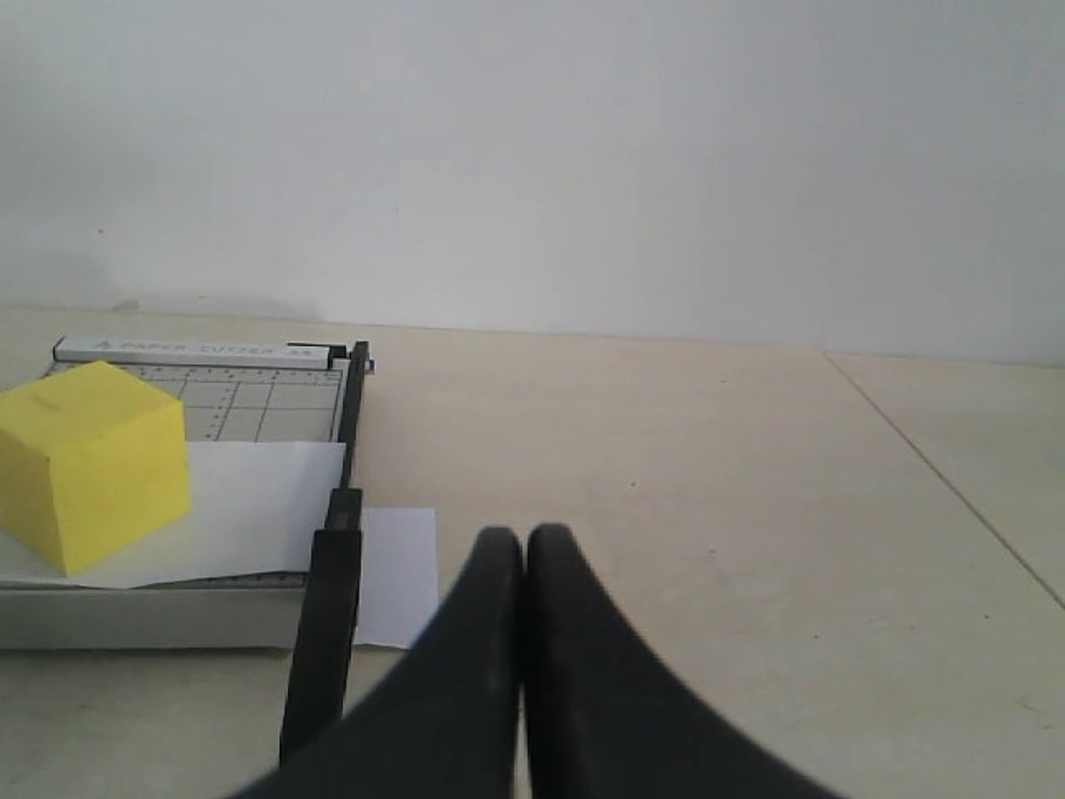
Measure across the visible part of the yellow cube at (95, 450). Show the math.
Actual span ≈ 9.4 cm
Edges: (95, 362), (95, 563)
Apparent span = 563 - 362 = 201 px
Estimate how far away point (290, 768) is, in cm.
6.3
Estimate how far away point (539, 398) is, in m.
0.603
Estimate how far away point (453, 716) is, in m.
0.071
